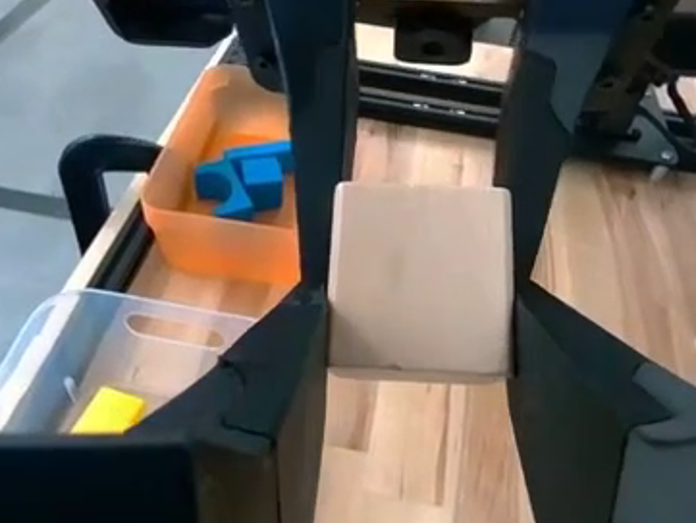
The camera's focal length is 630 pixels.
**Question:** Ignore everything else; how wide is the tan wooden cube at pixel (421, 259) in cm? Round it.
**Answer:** 3 cm

